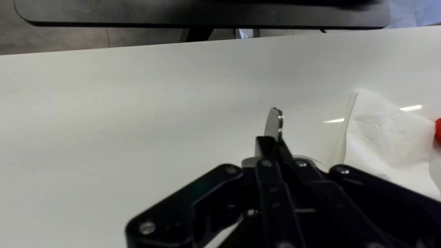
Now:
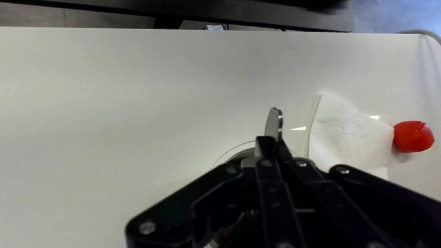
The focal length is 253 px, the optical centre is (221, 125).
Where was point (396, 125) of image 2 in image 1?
[437, 120]
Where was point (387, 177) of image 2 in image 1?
[428, 172]
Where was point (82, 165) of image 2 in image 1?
[143, 164]
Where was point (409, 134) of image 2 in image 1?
out of view
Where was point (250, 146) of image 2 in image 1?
hidden
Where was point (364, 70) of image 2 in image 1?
[401, 66]
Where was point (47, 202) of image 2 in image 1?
[117, 196]
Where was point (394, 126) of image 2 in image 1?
[435, 120]
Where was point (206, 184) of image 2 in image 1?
on the gripper
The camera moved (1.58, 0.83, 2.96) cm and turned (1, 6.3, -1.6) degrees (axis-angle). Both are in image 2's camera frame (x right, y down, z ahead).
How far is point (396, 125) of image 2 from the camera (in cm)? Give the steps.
In image 1: (437, 120)
Lens distortion: small
With the camera's turn undone = (437, 120) rotated by (-1, -6.3, 1.6) degrees = (393, 130)
Disparity in y = 130 - 125 = 5 px, too small to triangulate
Depth ≈ 43.3 cm
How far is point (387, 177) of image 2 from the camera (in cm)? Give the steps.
In image 1: (428, 172)
Lens distortion: small
With the camera's turn undone = (428, 172) rotated by (-1, -6.3, 1.6) degrees = (385, 178)
Disparity in x = 385 - 387 = -2 px, too small to triangulate
Depth ≈ 43.0 cm
